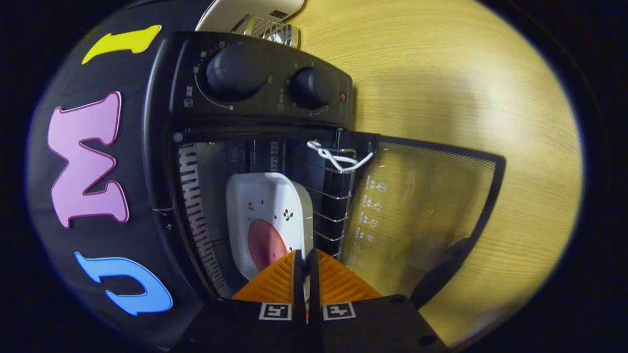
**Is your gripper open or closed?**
Your gripper looks closed or nearly closed, with its fingertips close together.

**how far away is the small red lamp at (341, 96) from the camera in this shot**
159 millimeters

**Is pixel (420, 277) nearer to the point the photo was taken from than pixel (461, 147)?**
No

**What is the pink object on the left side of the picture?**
It is a pink letter M.

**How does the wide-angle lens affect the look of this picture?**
Fisheye distortion with dark corners

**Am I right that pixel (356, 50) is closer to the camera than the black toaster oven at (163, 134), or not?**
No

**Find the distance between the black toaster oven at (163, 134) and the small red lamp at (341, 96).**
150 millimeters

